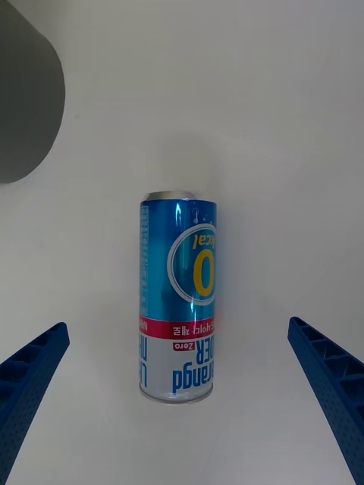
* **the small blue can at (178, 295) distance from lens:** 18.3 cm.
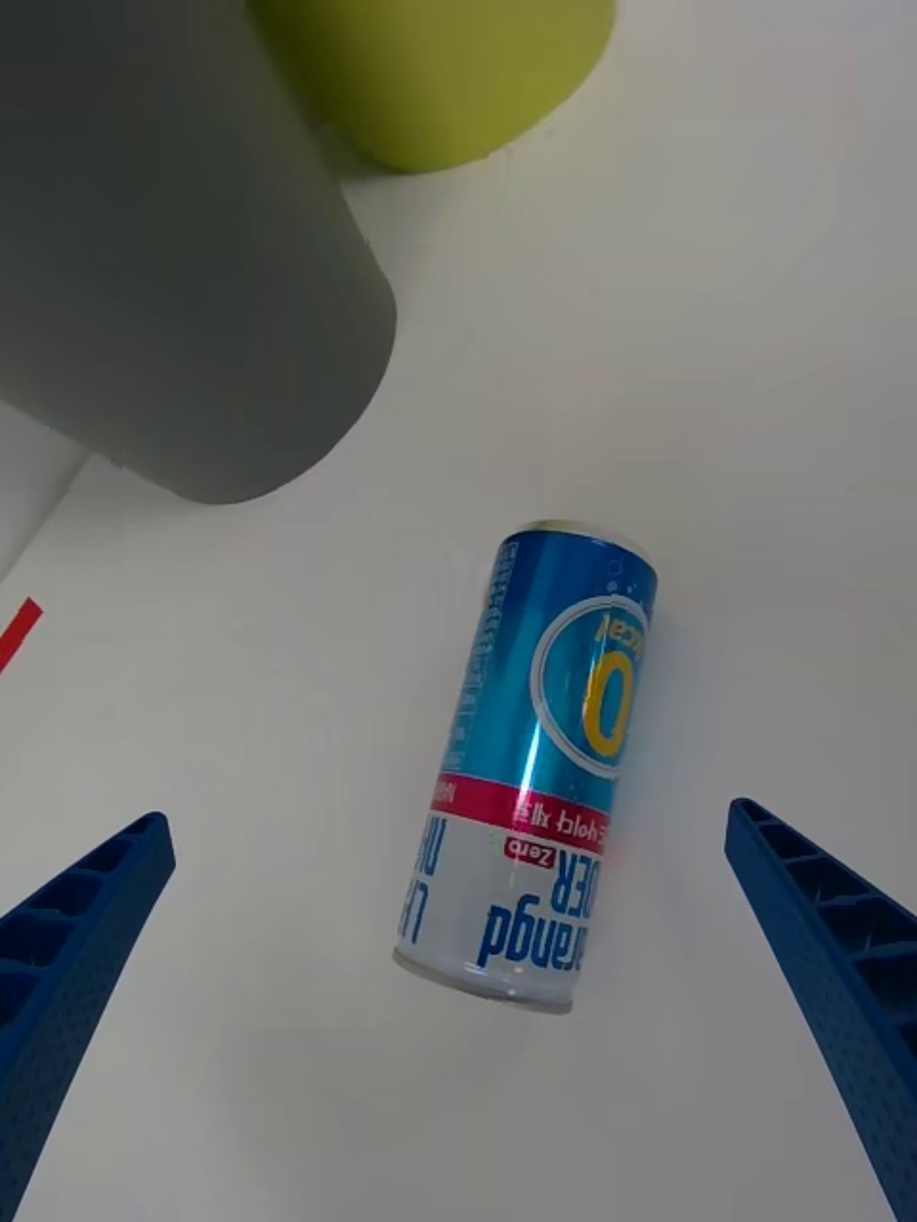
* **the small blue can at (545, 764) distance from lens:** 20.3 cm.
